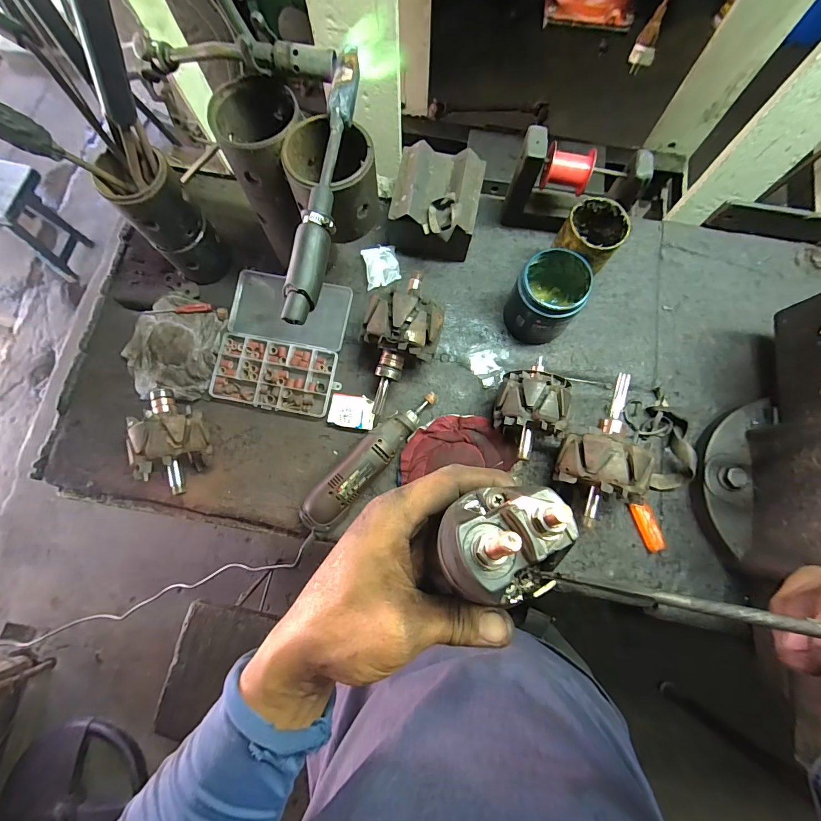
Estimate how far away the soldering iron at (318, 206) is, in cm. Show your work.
Edges: (356, 50), (294, 324)
True size across the line of sight ≈ 25.2 cm
Size in the image = √((356 − 294)² + (324 − 50)²) = 281 px
Focal length ≈ 380 px
Distance = focal length × true size / size in the image = 380 × 25.2 / 281 = 34.1 cm
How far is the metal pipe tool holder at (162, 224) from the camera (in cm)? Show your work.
Edges: (106, 152), (226, 275)
True size across the line of sight ≈ 22.7 cm
Size in the image = √((226 − 106)² + (275 − 152)²) = 172 px
Distance = focal length × true size / size in the image = 380 × 22.7 / 172 = 50.2 cm
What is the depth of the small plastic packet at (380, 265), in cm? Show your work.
Edges: (377, 246), (385, 287)
True size across the line of sight ≈ 6.3 cm
Size in the image = √((385 − 377)² + (287 − 246)²) = 42 px
Distance = focal length × true size / size in the image = 380 × 6.3 / 42 = 57.0 cm
